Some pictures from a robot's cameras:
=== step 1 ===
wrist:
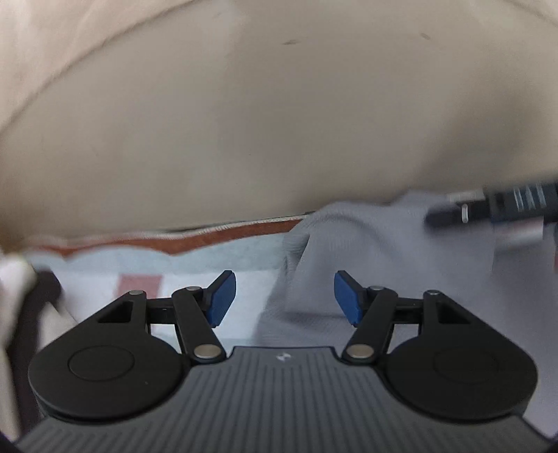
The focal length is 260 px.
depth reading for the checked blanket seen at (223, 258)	0.250m
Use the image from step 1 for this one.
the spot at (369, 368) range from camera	0.055m
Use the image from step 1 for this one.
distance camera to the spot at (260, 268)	0.239m
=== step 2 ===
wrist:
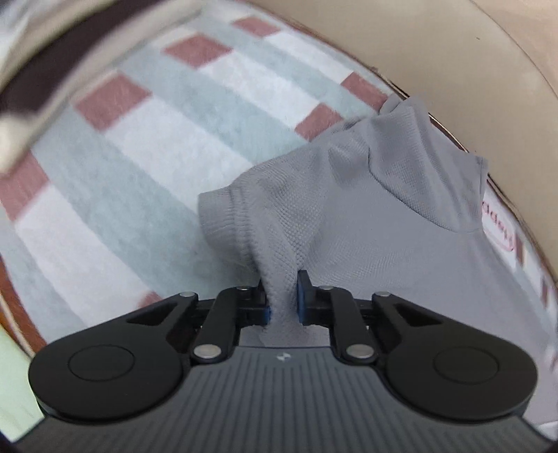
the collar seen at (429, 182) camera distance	0.258m
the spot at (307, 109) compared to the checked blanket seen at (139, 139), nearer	the checked blanket seen at (139, 139)
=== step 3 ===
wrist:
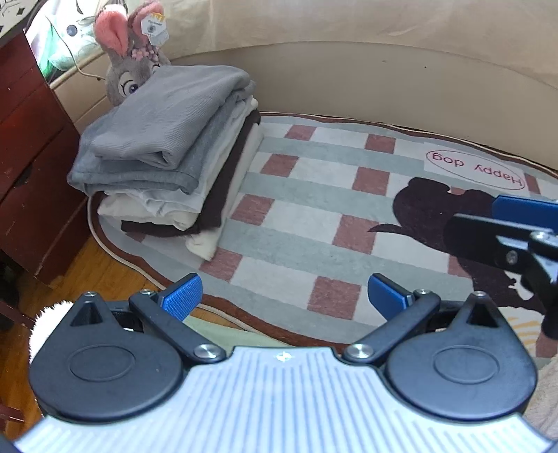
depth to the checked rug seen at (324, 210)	0.445m
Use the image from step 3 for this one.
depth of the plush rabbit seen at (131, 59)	0.486m
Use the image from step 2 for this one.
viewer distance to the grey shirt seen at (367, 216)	0.227m
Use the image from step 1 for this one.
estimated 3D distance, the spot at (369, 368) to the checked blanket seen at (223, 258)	0.211m
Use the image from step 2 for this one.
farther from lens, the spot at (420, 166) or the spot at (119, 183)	the spot at (420, 166)
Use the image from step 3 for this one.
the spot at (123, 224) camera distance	0.483m
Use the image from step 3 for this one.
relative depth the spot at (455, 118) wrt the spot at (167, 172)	0.149m
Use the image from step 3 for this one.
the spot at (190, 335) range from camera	0.069m
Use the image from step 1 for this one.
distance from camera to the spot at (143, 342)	0.061m
